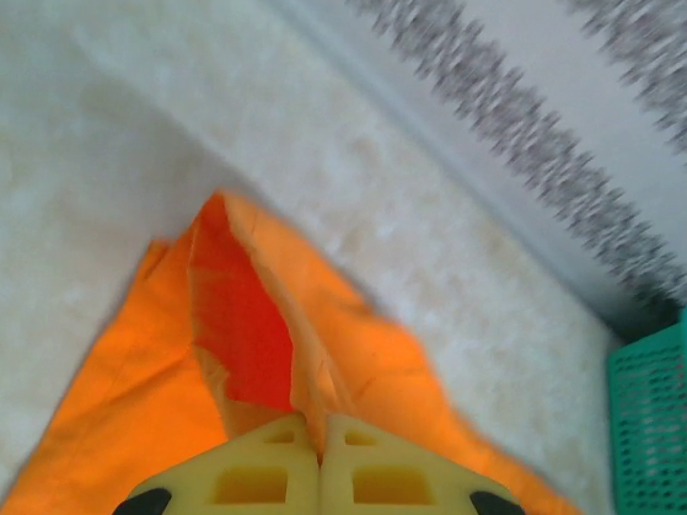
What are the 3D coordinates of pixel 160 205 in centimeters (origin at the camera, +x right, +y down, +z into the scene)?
(-11.9, -3.4, 30.8)

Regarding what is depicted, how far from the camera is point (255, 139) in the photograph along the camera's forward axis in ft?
1.223

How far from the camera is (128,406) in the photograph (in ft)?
0.846

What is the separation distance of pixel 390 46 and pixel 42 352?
0.393 meters

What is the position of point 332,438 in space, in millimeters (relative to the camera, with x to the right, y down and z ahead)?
(-2, 30, 80)

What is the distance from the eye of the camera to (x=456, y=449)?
1.301 ft

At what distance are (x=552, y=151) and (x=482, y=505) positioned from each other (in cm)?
50.9

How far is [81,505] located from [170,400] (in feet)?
0.218

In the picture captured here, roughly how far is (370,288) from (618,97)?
0.285 metres

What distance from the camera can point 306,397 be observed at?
91 millimetres

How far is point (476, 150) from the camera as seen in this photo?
533 millimetres

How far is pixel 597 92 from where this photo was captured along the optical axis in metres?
0.448

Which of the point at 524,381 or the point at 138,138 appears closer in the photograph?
the point at 138,138

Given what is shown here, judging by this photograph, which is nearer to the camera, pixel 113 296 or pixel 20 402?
pixel 20 402

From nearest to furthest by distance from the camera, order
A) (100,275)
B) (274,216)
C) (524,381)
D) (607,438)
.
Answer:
(100,275), (274,216), (524,381), (607,438)

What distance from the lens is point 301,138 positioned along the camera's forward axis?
0.404 meters

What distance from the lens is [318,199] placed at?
15.57 inches

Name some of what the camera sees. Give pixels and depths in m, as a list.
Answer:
- orange shorts (116, 382): 0.259 m
- basket (656, 444): 0.513 m
